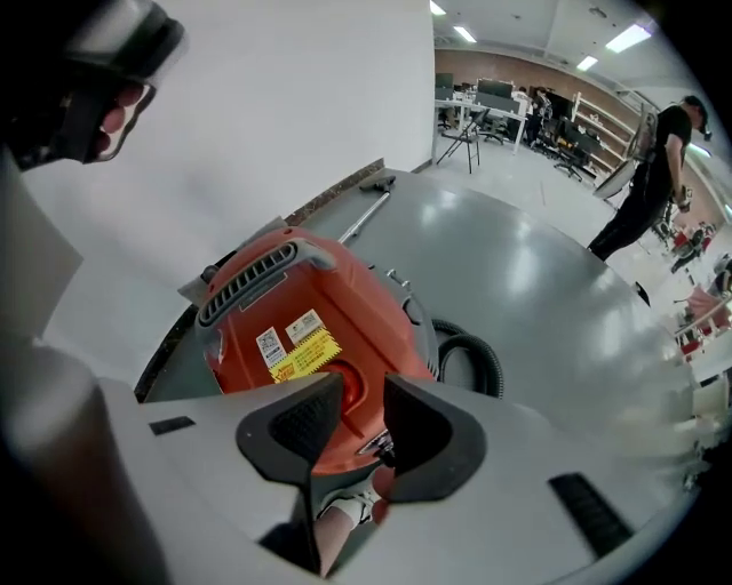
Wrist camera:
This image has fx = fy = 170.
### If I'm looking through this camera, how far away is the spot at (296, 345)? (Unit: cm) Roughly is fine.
15

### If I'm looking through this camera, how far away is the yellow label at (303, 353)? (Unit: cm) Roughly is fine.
14

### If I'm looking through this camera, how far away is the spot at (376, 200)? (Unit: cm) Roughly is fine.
99

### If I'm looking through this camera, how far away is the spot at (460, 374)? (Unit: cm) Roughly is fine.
44

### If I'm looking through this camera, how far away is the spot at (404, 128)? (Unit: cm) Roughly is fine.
118

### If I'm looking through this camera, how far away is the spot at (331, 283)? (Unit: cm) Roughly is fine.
17

